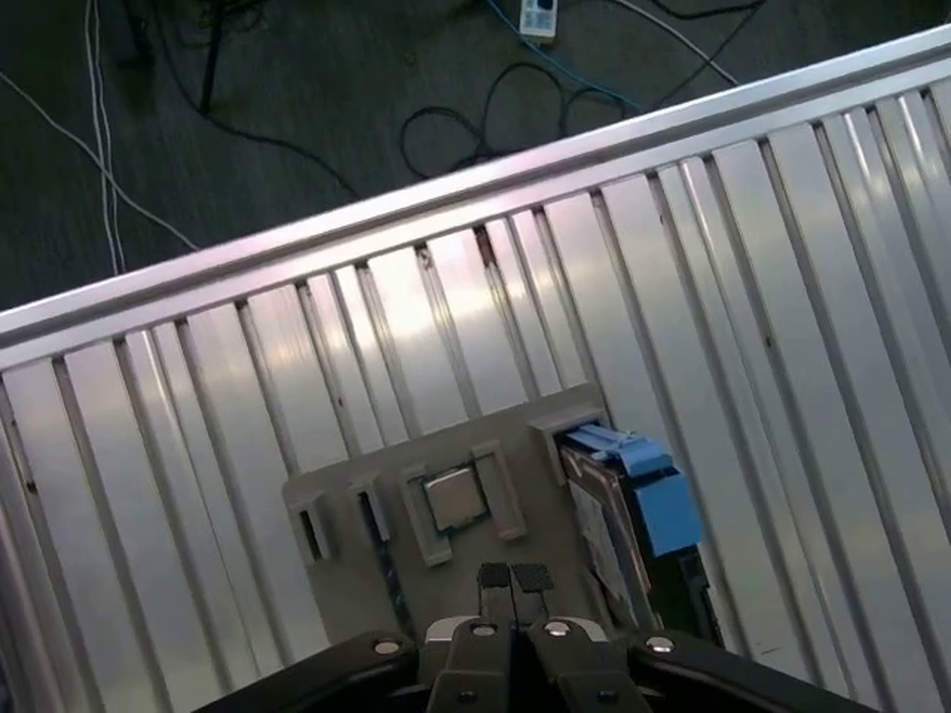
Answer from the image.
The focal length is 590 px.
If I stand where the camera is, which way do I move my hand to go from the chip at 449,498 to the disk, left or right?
right
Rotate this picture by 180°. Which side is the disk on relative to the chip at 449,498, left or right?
left
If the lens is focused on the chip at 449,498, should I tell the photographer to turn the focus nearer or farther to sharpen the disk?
nearer
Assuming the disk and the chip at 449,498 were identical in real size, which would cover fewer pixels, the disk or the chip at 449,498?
the chip
